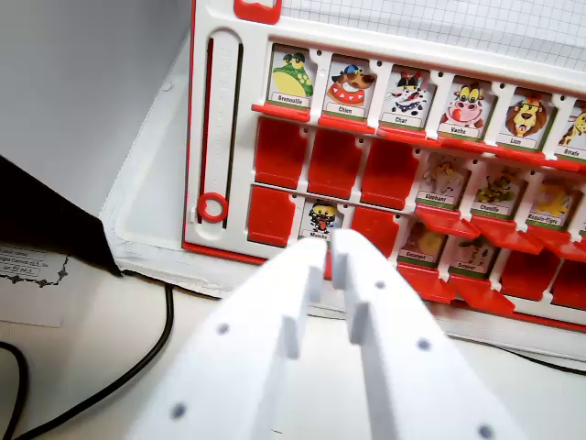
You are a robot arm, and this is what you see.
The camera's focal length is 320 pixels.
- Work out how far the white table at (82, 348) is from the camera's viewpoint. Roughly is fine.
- I'd say 20cm.
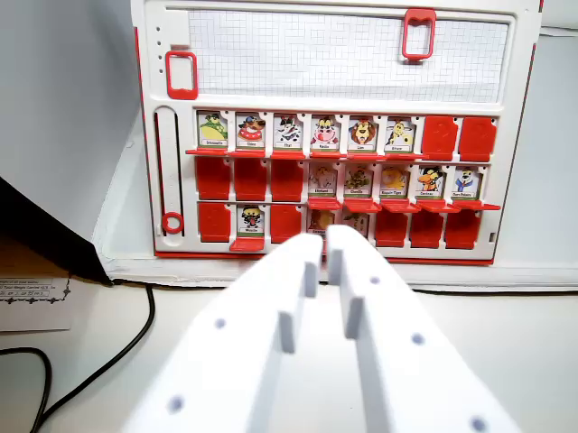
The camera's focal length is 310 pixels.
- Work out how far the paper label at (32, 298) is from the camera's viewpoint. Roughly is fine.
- I'd say 28cm.
